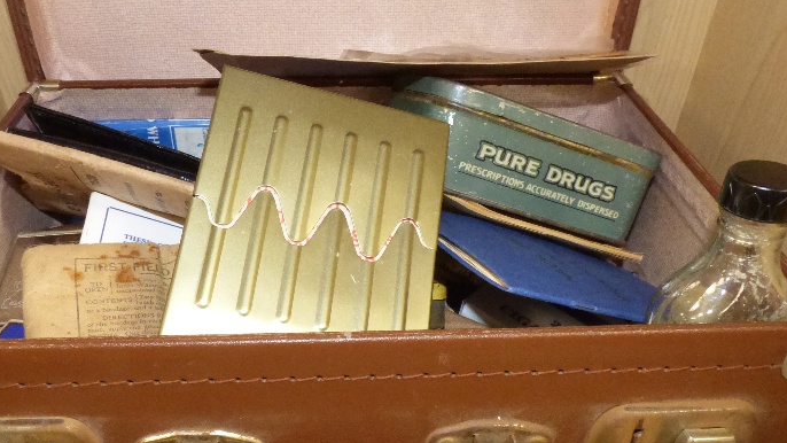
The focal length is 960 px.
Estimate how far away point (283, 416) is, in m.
0.34
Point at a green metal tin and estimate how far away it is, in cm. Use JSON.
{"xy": [535, 161], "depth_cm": 43.7}
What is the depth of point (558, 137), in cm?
43.5
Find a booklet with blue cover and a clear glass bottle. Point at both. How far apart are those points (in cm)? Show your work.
Booklet with blue cover: at (543, 267), depth ≈ 41.0 cm
Clear glass bottle: at (741, 253), depth ≈ 36.2 cm
Difference across the image ≈ 6.5 cm
Depth difference = 41.0 − 36.2 = 4.8 cm
Distance = √(difference across the image² + depth difference²) = √(6.5² + 4.8²) = 8.1 cm
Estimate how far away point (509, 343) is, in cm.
32.1
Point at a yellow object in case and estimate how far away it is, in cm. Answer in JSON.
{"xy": [309, 216], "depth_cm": 39.0}
